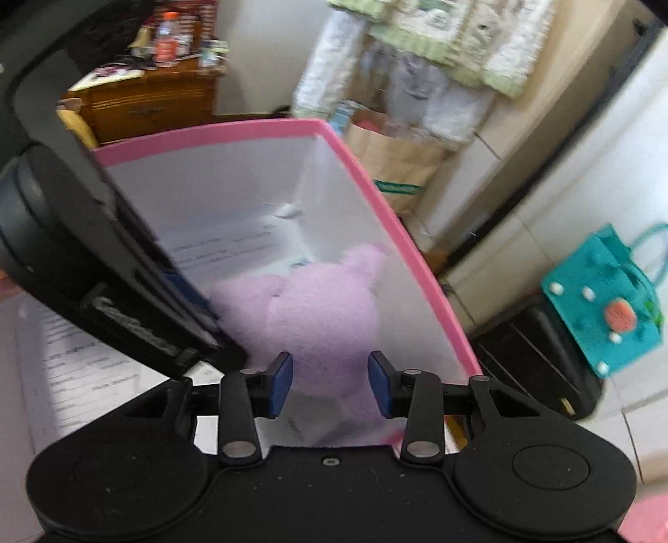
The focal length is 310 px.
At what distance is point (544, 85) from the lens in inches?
22.33

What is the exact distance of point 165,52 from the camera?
558mm

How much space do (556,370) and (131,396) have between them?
2.440 ft

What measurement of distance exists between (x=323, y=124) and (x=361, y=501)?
0.720 ft

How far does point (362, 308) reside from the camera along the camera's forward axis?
16.1cm

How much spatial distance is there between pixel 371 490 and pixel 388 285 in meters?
0.151

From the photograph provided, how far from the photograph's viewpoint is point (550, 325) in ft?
1.796

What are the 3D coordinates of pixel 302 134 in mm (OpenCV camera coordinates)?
(-20, -109, 200)

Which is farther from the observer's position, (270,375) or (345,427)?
(345,427)

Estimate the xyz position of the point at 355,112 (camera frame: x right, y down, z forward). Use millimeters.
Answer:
(78, -557, 868)

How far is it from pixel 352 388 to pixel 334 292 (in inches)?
2.01

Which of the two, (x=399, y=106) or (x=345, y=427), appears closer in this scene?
(x=345, y=427)

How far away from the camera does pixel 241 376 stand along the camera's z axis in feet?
0.340

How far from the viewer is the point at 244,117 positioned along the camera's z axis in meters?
1.185

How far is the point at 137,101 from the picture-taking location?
0.610 m

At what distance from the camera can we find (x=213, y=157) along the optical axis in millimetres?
183

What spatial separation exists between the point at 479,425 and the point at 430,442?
20 millimetres

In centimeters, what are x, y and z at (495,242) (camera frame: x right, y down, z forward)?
(48.2, -13.6, 81.5)

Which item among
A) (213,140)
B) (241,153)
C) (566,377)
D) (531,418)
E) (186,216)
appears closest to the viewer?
(531,418)

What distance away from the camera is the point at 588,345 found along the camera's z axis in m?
0.500

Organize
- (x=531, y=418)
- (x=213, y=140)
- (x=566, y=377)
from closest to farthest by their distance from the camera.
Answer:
(x=531, y=418)
(x=213, y=140)
(x=566, y=377)

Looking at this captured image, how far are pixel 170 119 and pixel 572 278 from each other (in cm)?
110.0

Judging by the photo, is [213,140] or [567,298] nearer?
[213,140]
